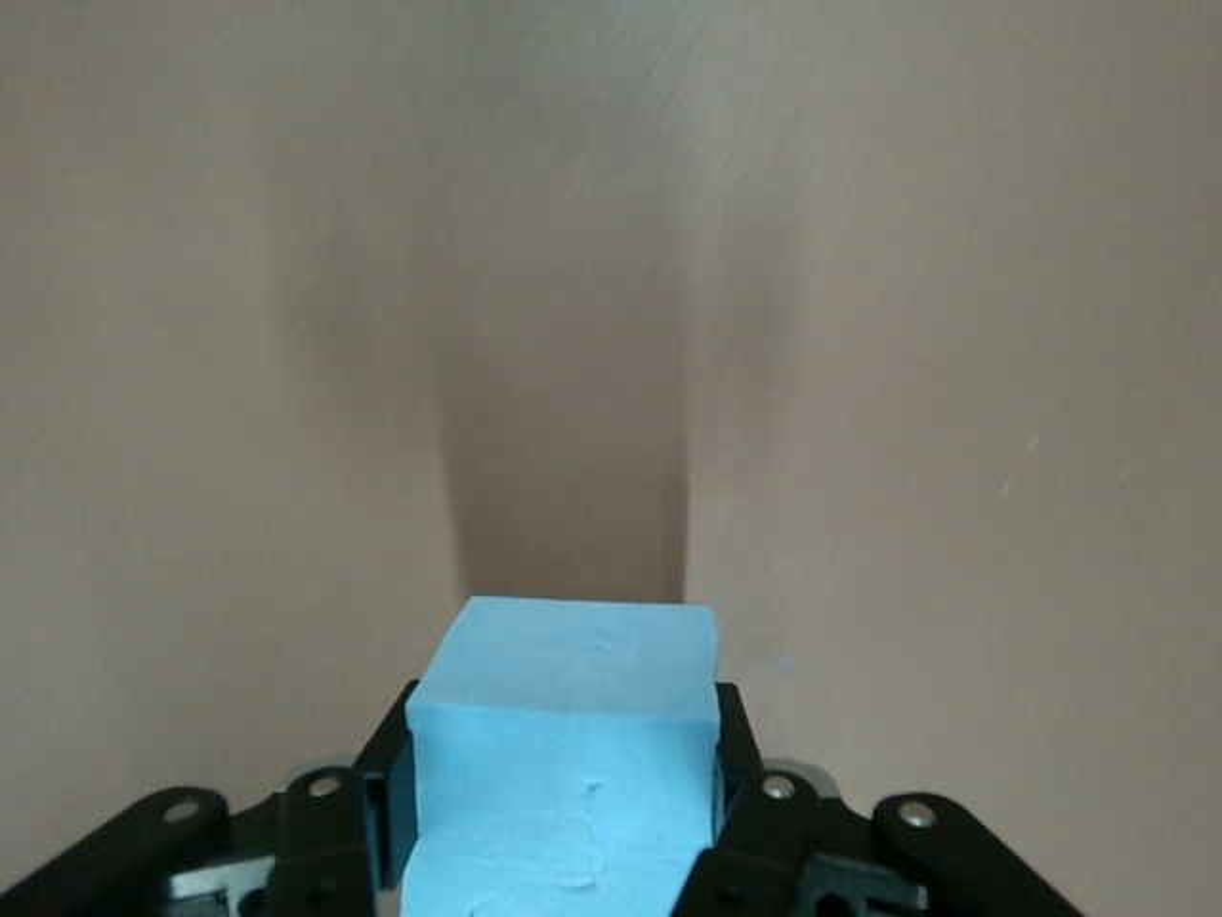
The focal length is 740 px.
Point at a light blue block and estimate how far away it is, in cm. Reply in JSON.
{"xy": [562, 717], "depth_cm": 13.0}
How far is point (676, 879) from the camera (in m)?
0.132
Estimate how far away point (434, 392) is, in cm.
21.4
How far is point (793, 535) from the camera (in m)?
0.219
